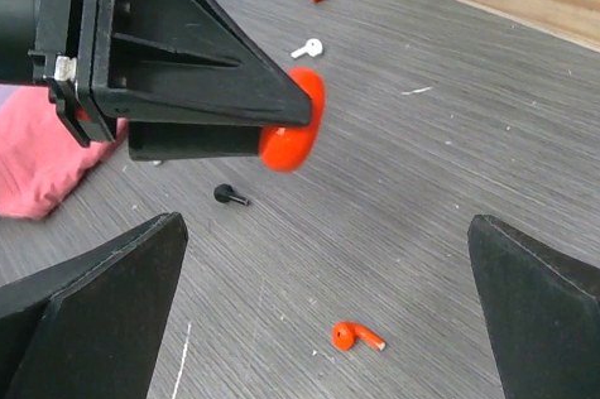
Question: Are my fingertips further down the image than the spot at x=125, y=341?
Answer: no

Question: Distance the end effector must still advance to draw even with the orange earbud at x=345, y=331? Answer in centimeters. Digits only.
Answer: 3.3

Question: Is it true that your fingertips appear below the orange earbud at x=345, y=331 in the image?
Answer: no

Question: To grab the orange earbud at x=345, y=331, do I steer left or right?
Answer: right

